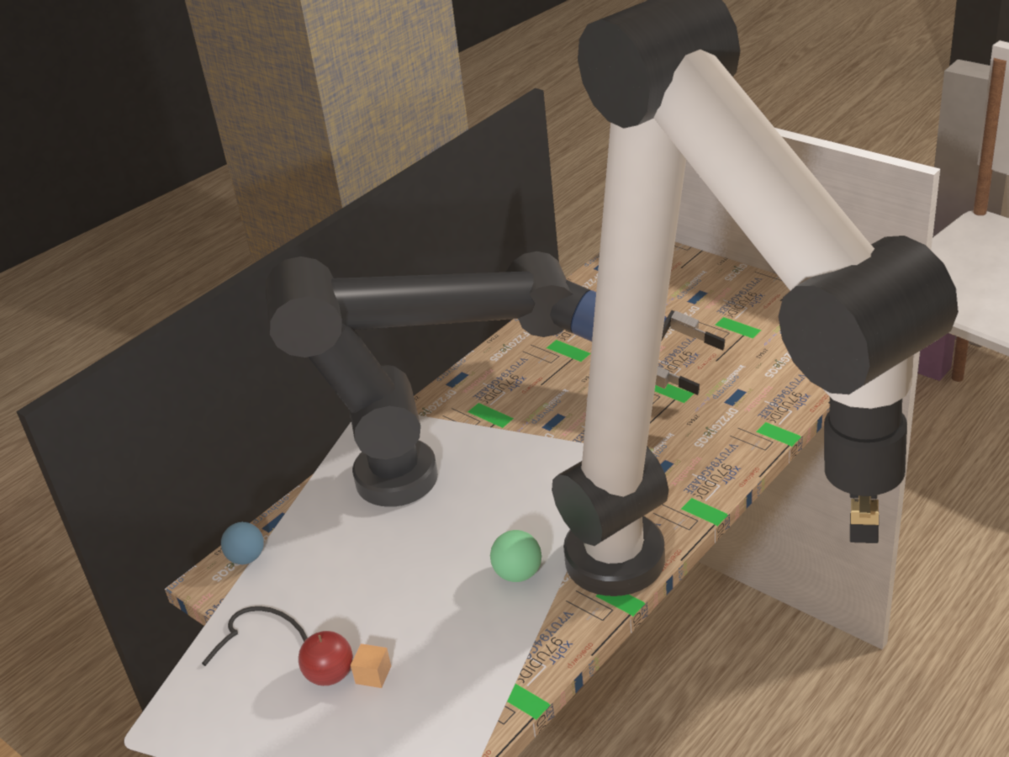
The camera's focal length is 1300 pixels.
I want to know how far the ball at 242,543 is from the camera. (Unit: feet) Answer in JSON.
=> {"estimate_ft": 5.7}
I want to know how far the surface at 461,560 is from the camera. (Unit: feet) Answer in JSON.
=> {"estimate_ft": 5.7}
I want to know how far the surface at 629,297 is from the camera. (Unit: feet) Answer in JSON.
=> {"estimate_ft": 4.4}
